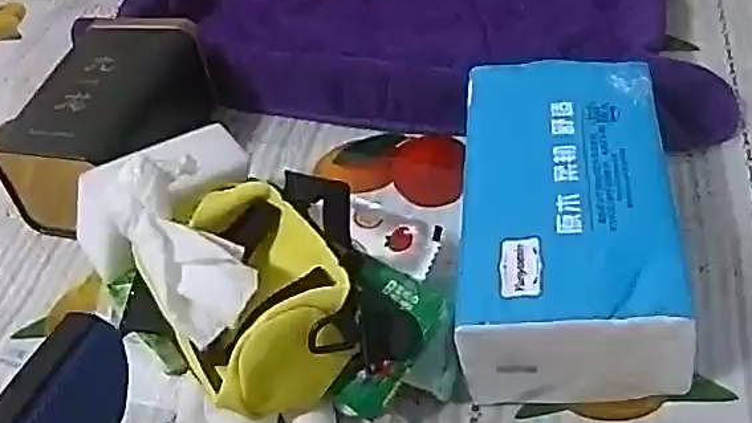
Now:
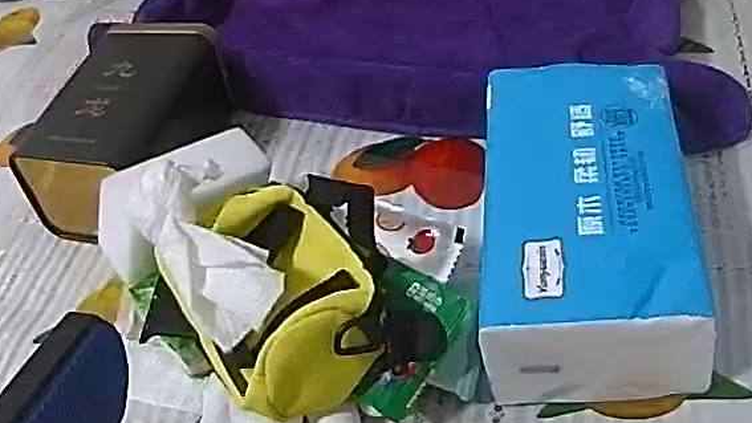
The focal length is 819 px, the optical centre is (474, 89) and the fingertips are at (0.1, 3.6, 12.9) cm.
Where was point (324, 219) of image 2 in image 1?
[300, 216]
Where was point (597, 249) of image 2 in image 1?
[576, 248]
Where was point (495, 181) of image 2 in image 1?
[474, 178]
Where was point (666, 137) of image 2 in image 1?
[648, 134]
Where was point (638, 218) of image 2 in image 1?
[618, 216]
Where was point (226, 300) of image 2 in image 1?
[201, 297]
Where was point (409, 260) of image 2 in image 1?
[386, 258]
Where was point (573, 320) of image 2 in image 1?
[551, 319]
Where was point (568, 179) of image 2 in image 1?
[548, 177]
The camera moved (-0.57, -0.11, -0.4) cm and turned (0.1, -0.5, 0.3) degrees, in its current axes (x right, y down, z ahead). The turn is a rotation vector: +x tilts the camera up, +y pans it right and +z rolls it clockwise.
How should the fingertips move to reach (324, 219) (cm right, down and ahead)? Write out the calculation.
Match in image 1: (300, 216)
Lens distortion: small
Without the rotation = (300, 216) rotated by (-0.1, 0.5, -0.3) degrees = (308, 218)
Disparity in x = 308 - 324 = -16 px
Pixels from centre = 308 - 474 = -166 px
Depth = (focal length * move right - pixels from centre * move ahead) / disparity = (819 * (-0.57) - (-166) * (-0.4)) / (-16) = (-466.83 - 66.4) / (-16) = -533.23 / (-16) = 33.3 cm
Right of the camera: about -6.2 cm
Down from the camera: about 5.4 cm
Offset = (right, down, depth) - fingertips = (-6.2, 5.4, 33.3) - (0.1, 3.6, 12.9) = (-6.3, 1.8, 20.4) cm
Between the fingers? no
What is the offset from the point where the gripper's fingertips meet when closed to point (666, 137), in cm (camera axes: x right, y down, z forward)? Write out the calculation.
Match in image 1: (648, 134)
Lens distortion: too large to triangulate
Estimated depth: about 35.0 cm
Right of the camera: about 8.4 cm
Down from the camera: about 2.1 cm
Offset = (right, down, depth) - fingertips = (8.4, 2.1, 35.0) - (0.1, 3.6, 12.9) = (8.3, -1.5, 22.1) cm
Between the fingers? no
